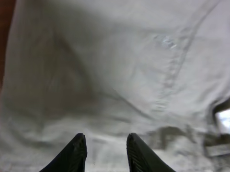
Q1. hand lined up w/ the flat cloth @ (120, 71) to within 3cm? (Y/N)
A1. Y

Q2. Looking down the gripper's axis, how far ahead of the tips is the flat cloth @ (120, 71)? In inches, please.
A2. 4.0in

